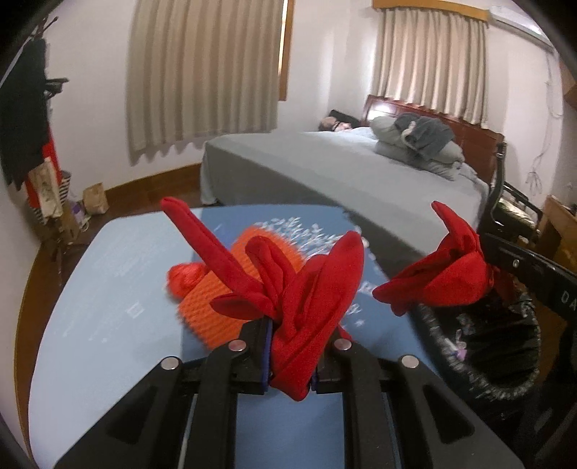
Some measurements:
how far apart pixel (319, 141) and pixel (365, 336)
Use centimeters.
154.9 cm

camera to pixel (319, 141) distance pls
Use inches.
59.5 in

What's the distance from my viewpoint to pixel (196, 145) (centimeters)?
182.4 cm

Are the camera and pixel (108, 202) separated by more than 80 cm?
yes

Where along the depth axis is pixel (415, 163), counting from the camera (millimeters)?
1280 mm

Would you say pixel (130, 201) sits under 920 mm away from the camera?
no

